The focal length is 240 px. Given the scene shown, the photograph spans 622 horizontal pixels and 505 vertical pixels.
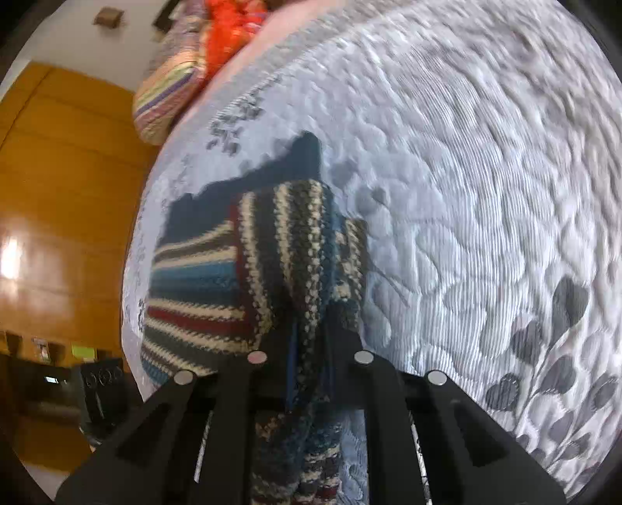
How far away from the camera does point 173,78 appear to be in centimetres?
45.4

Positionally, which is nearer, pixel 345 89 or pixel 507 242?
pixel 507 242

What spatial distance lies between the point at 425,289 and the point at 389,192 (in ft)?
0.198

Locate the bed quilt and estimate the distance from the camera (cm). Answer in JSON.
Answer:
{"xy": [467, 194], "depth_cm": 10.4}

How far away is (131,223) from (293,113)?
2.049 meters

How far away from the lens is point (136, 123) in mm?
634

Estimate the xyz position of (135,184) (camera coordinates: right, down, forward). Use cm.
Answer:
(-155.7, -62.3, 161.1)

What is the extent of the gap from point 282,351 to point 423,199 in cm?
10.6

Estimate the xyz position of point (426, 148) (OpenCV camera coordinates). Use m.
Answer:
(0.071, -0.066, 0.126)

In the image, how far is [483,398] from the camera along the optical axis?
7.8 cm

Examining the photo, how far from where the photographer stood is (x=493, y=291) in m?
0.088

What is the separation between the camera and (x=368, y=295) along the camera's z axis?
12.9 cm

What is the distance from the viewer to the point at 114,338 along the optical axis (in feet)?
4.497

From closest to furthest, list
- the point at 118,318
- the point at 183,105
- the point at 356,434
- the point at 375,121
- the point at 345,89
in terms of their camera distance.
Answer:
the point at 356,434, the point at 375,121, the point at 345,89, the point at 183,105, the point at 118,318

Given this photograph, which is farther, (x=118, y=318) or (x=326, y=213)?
(x=118, y=318)

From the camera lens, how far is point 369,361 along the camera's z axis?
0.078m

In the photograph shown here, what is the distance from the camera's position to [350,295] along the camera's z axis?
0.418 ft

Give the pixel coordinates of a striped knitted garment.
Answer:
(217,280)

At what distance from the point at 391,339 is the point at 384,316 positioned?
0.043 ft
